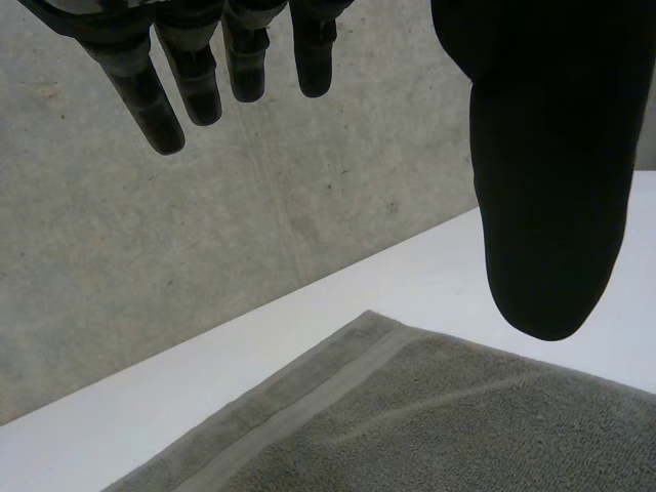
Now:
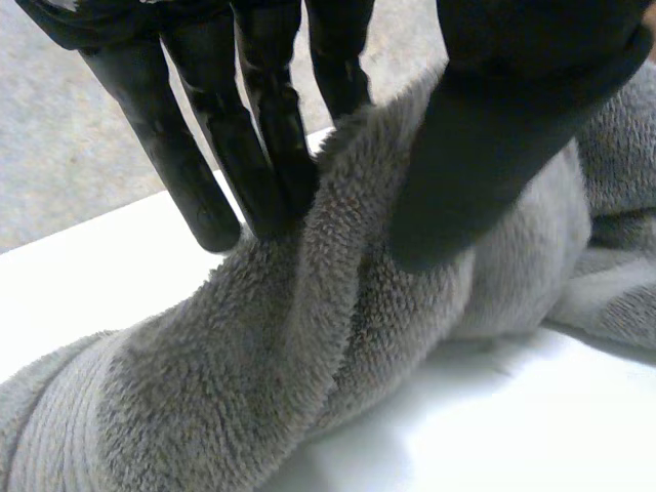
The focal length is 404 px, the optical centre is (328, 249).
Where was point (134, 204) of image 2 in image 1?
[227, 325]
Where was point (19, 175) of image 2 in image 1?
[119, 302]
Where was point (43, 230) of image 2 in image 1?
[136, 355]
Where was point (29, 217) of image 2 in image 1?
[124, 343]
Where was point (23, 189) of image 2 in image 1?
[121, 315]
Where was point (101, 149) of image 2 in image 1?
[198, 270]
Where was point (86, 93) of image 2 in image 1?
[187, 217]
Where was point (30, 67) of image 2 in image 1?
[139, 197]
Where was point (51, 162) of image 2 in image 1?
[149, 286]
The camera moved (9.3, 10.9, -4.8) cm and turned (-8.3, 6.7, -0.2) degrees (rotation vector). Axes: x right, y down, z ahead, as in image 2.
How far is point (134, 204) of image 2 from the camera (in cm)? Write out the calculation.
Same point in image 1: (227, 325)
Lens distortion: small
Corrected for the turn = (227, 325) rotated by (8.3, -6.7, 0.2) degrees = (177, 267)
Shift in y = 267 - 204 = 63 px
Pixels from centre = 267 - 249 = 18 px
Depth = (focal length × move down - pixels from centre × move ahead) / shift = (404 × 10.9 - 18 × (-4.8)) / 63 = (4403.6 - (-86.4)) / 63 = 4490 / 63 = 71.3 cm
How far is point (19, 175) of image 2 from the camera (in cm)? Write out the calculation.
Same point in image 1: (119, 302)
Lens distortion: small
Corrected for the turn = (119, 302) rotated by (8.3, -6.7, 0.2) degrees = (57, 244)
Shift in y = 244 - 175 = 69 px
Pixels from centre = 244 - 249 = -5 px
Depth = (focal length × move down - pixels from centre × move ahead) / shift = (404 × 10.9 - (-5) × (-4.8)) / 69 = (4403.6 - 24) / 69 = 4379.6 / 69 = 63.5 cm
